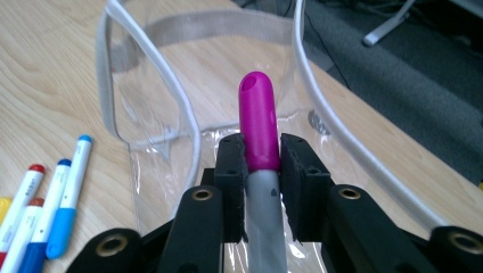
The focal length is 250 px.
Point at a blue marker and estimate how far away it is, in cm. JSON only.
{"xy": [63, 224], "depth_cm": 24.7}
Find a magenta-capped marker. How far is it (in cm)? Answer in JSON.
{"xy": [255, 91], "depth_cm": 11.3}
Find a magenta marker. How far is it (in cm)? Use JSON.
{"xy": [265, 170], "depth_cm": 9.4}
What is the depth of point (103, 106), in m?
0.20
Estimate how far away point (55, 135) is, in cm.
30.5
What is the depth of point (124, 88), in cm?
35.1
